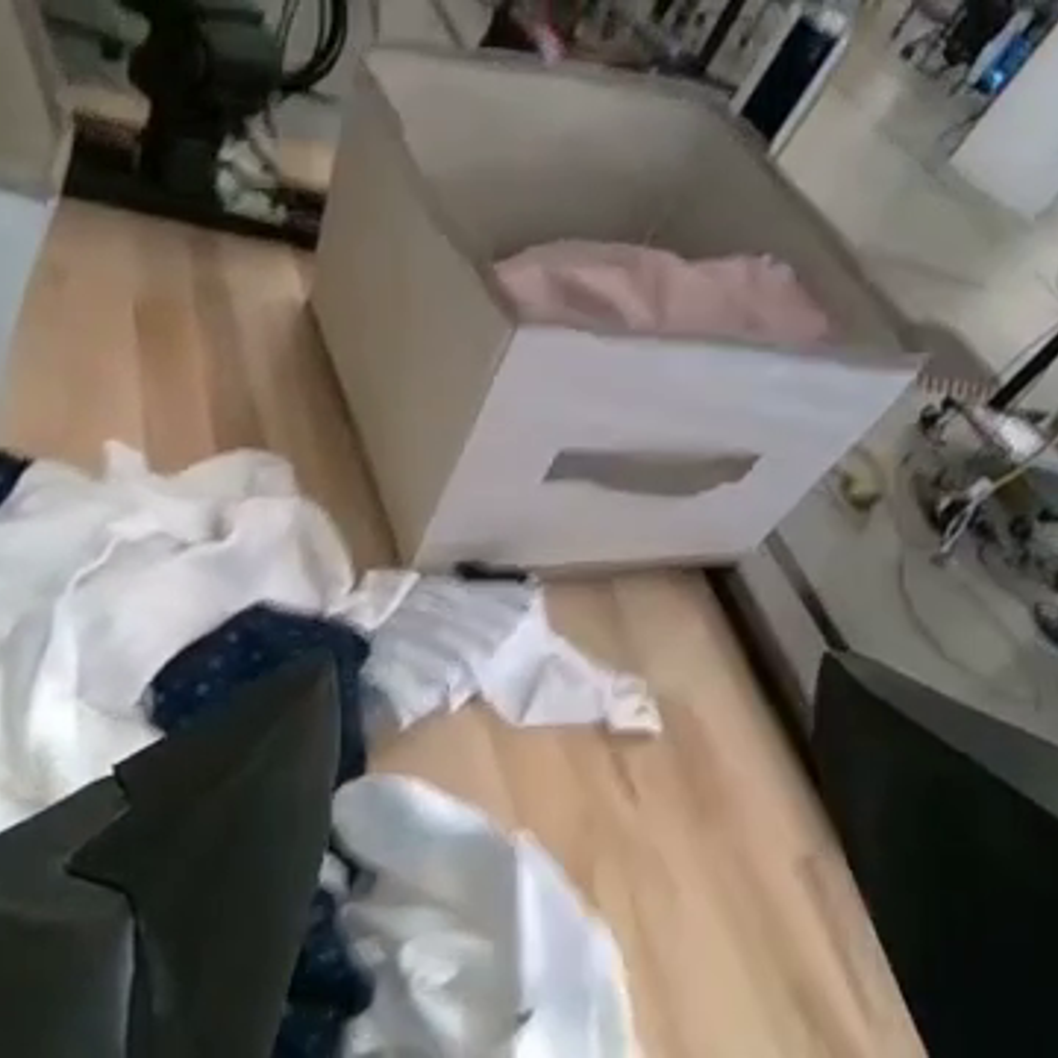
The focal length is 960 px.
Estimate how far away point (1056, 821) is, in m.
0.067
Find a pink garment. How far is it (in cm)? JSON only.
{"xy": [583, 283], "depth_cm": 64.3}
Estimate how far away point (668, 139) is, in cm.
72.4
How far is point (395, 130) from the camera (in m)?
0.540
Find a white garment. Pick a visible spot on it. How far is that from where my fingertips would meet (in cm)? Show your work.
Where the fingertips would meet: at (569, 694), depth ~ 10.9 cm
White garment: at (486, 950), depth ~ 36.9 cm
Forward = object depth - fingertip depth = 36.9 - 10.9 = 26.0 cm
Right of the fingertips ~ -0.7 cm
Down from the fingertips ~ 14.4 cm
Distance = sqrt(forward**2 + right**2 + down**2) = sqrt(26.0**2 + (-0.7)**2 + 14.4**2) = 29.7 cm
